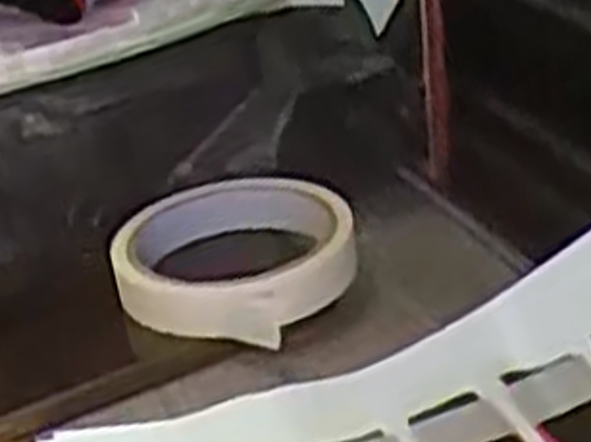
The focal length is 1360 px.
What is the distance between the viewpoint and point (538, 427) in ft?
1.45

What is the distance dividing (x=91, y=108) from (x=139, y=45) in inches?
1.31

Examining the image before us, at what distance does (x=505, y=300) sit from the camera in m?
0.48

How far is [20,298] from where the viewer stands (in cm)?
53.6

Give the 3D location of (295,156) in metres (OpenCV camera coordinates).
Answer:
(0.000, -0.027, 0.580)

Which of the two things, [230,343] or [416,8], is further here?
[416,8]

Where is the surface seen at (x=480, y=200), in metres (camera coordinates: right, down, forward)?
(0.075, -0.008, 0.555)

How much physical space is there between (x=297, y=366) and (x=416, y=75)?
0.16m

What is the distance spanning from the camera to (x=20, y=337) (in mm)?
536

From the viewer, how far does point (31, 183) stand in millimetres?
562

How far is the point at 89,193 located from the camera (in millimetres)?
565

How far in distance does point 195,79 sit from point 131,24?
34mm

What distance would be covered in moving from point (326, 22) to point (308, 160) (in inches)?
2.40

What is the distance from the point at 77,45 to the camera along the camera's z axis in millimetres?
537

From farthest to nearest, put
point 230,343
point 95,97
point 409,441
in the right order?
1. point 95,97
2. point 230,343
3. point 409,441

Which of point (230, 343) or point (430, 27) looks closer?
point (230, 343)

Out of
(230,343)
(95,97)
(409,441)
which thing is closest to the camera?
(409,441)

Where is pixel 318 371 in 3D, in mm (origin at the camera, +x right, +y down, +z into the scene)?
(8, 53, 479)

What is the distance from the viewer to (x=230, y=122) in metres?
0.56

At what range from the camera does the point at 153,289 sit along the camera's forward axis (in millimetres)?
506

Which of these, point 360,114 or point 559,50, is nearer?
point 559,50

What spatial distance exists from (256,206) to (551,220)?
12.6cm
